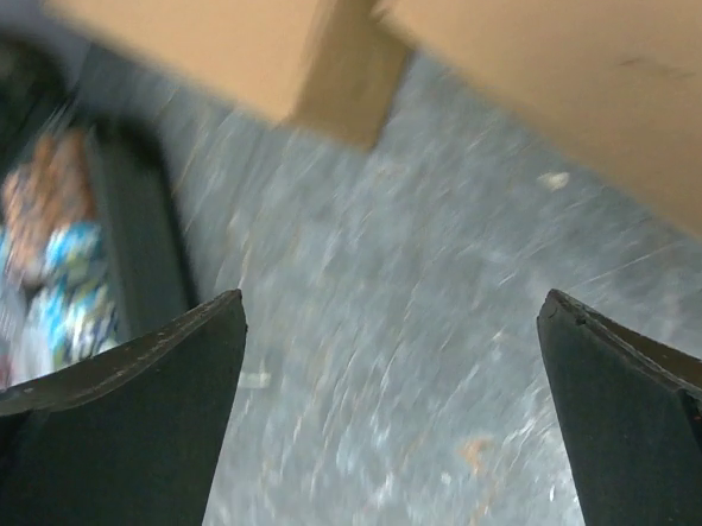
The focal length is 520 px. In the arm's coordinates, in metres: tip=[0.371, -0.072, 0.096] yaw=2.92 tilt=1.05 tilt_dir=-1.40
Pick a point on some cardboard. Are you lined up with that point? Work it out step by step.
Cardboard: at (701, 71)
Where the gripper would land if it went straight down: (506, 288)
Offset right in the picture ~ 0.078 m
Offset up in the picture ~ 0.064 m
Picture right, in the arm's axes = (cos(yaw), sin(yaw)) = (cos(2.92), sin(2.92)) = (-0.976, 0.220)
Picture up, in the arm's axes = (-sin(yaw), cos(yaw)) = (-0.220, -0.976)
Move = offset right * picture right + offset up * picture up = 0.078 * (-0.976, 0.220) + 0.064 * (-0.220, -0.976) = (-0.090, -0.045) m
New position = tip + move = (0.371, -0.072) + (-0.090, -0.045) = (0.281, -0.117) m
Length of the move = sqrt((-0.090)**2 + (-0.045)**2) = 0.101 m
Lined up (within 0.02 m)? 0.101 >= 0.02, so no
